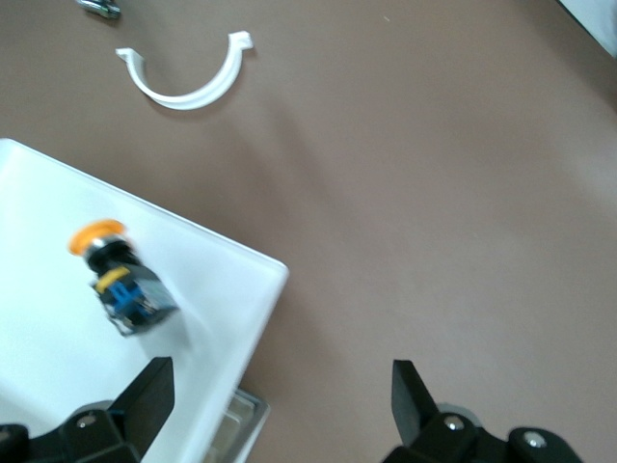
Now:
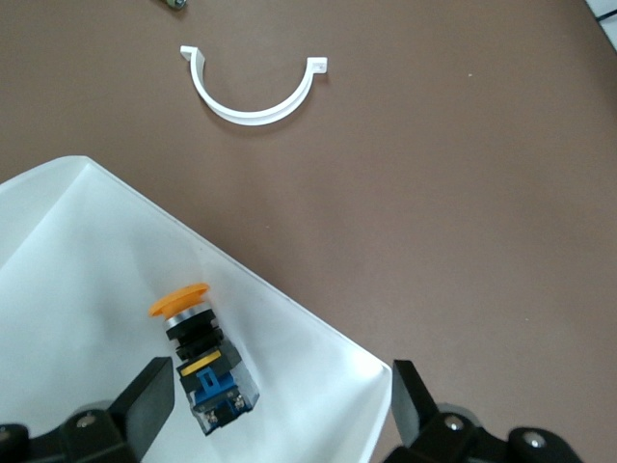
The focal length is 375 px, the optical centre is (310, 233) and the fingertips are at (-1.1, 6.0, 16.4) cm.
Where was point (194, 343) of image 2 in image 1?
[106, 265]
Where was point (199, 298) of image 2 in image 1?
[110, 232]
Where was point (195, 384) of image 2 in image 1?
[108, 296]
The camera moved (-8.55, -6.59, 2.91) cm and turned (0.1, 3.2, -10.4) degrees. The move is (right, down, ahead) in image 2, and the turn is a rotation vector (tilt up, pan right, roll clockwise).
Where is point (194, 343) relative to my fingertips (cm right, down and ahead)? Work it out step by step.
Same point in image 1: (106, 265)
Lens distortion: small
Without the rotation = (106, 265) rotated by (-0.1, -3.2, 10.4) degrees = (75, 226)
Disparity in x = 75 - 194 = -119 px
Pixels from centre = 75 - 310 = -235 px
Depth = (focal length · move right - pixels from centre · move ahead) / disparity = (375 · (-8.55) - (-235) · 2.91) / (-119) = (-3206.25 - (-683.85)) / (-119) = -2522.4 / (-119) = 21.2 cm
Right of the camera = (x - centre x) · depth / focal length = (194 - 310) · 21.2 / 375 = -6.6 cm
Down from the camera = (y - centre y) · depth / focal length = (343 - 233) · 21.2 / 375 = 6.2 cm
Offset = (right, down, depth) - fingertips = (-6.6, 6.2, 21.2) - (-1.1, 6.0, 16.4) = (-5.5, 0.2, 4.8) cm
Between the fingers? no
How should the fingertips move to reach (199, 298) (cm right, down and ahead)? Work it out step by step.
Same point in image 1: (110, 232)
Lens distortion: small
Without the rotation = (110, 232) rotated by (-0.1, -3.2, 10.4) degrees = (86, 193)
Disparity in x = 86 - 199 = -113 px
Pixels from centre = 86 - 310 = -224 px
Depth = (focal length · move right - pixels from centre · move ahead) / disparity = (375 · (-8.55) - (-224) · 2.91) / (-113) = (-3206.25 - (-651.84)) / (-113) = -2554.41 / (-113) = 22.6 cm
Right of the camera = (x - centre x) · depth / focal length = (199 - 310) · 22.6 / 375 = -6.7 cm
Down from the camera = (y - centre y) · depth / focal length = (298 - 233) · 22.6 / 375 = 3.9 cm
Offset = (right, down, depth) - fingertips = (-6.7, 3.9, 22.6) - (-1.1, 6.0, 16.4) = (-5.6, -2.1, 6.2) cm
Between the fingers? no
